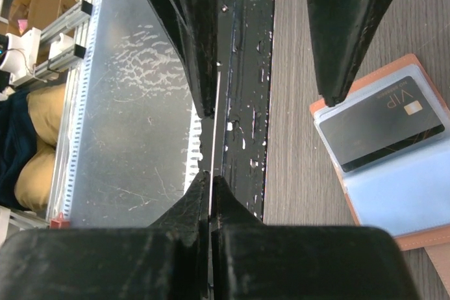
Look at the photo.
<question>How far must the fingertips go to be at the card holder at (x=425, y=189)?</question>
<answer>Approximately 18.9 centimeters</answer>
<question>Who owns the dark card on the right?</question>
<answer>Can't tell from the photo.</answer>
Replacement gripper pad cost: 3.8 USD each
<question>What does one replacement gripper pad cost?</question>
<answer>3.8 USD</answer>
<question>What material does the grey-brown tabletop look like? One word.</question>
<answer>Wood</answer>
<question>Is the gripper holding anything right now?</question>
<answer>No, the jaws are open with nothing held between them.</answer>
